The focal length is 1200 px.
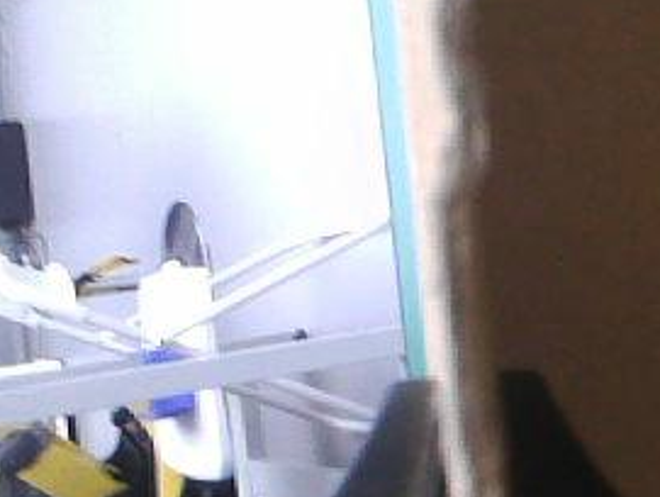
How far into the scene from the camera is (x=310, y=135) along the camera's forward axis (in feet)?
8.00

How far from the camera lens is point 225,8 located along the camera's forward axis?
2768 millimetres

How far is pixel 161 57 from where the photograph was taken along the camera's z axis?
3147 millimetres

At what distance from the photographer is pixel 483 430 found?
103 mm

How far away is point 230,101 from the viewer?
9.103ft

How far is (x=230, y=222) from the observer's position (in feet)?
9.25

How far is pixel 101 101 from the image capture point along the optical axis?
358.1 centimetres

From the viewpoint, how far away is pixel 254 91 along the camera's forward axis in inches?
104.83

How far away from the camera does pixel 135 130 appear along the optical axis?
3349mm
